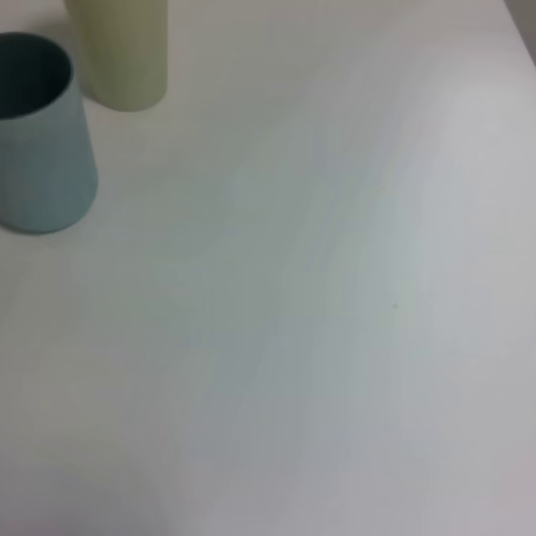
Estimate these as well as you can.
Distance the end effector must still advance to draw level with the teal cup at (19, 135)?
about 25.0 cm
Where does the pale yellow-green cup at (115, 37) sit laterally compared with the fingertips?
left by 9.2 cm
Distance the end effector must still advance to draw level with the pale yellow-green cup at (115, 37)?
about 35.1 cm
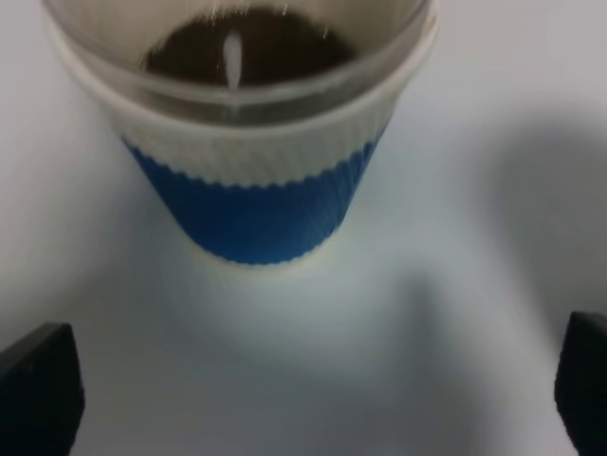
Distance the end effector must still advance to draw level with the beverage at (248, 43)?
about 7.1 cm
Where does the beverage at (248, 43) sit laterally compared with the fingertips?
left by 1.9 cm
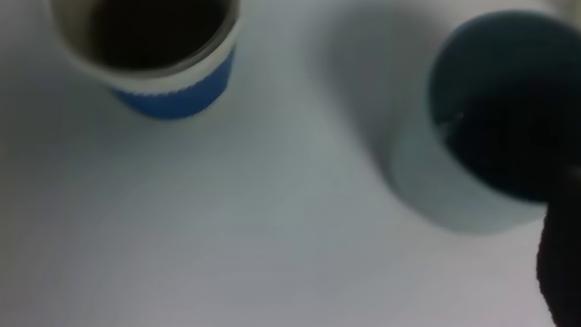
Distance the end effector must still advance to draw level with the teal cup at (492, 133)?
about 19.6 cm
Where does the teal cup at (492, 133) sit laterally compared with the fingertips?
right by 12.2 cm
